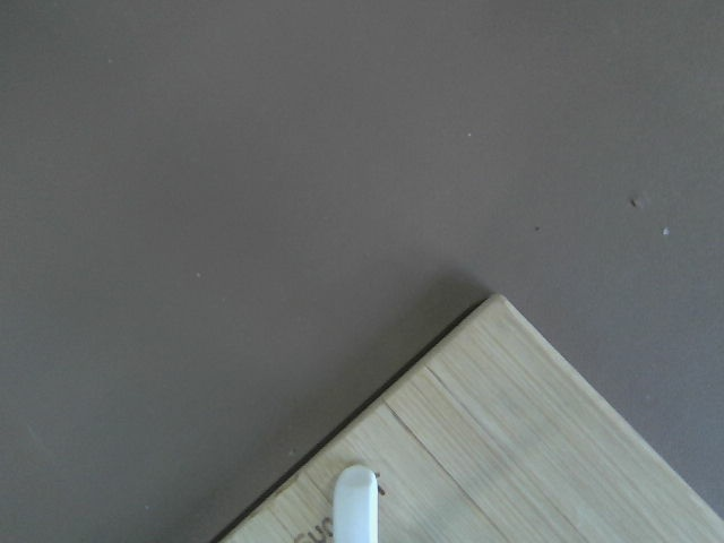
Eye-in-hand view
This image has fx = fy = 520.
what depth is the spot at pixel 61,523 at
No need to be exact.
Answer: 257 mm
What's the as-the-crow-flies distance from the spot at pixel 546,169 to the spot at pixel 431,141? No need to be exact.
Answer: 50 mm
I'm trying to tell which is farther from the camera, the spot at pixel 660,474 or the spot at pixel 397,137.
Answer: the spot at pixel 397,137
